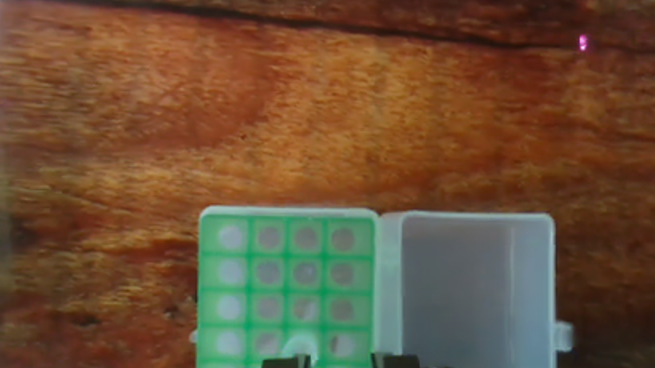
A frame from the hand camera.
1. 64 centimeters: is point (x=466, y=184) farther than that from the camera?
nope
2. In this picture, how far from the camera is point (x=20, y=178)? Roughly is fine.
~49 centimeters
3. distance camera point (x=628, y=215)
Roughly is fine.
~47 centimeters
